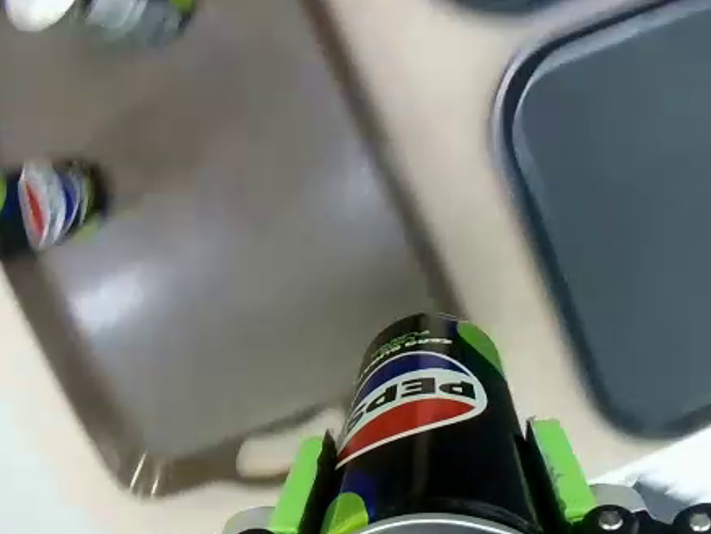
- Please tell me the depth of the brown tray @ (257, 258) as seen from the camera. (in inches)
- I'd estimate 14.3 inches.
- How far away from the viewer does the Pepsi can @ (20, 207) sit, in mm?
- It's 280 millimeters away.
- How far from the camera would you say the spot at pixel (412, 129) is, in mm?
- That's 332 millimeters.
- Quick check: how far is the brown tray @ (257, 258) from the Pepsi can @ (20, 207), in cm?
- Estimated: 14.8 centimeters.
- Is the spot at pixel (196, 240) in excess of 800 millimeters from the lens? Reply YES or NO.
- NO
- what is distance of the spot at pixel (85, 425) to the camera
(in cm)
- 39.3 centimeters or so.
